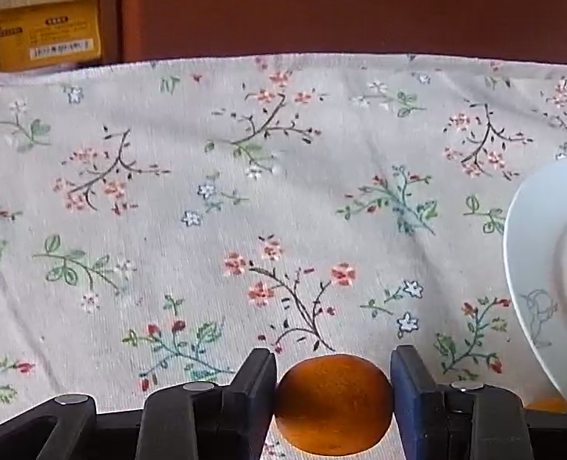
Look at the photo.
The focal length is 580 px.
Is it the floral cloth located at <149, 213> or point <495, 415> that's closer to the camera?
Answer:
Point <495, 415>.
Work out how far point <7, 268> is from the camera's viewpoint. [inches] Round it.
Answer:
~9 inches.
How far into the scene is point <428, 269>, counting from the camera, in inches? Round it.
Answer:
~10 inches.
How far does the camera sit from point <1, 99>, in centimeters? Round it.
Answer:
~29 centimeters.
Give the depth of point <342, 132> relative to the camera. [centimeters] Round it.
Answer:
~31 centimeters.
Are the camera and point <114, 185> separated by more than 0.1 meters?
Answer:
Yes.
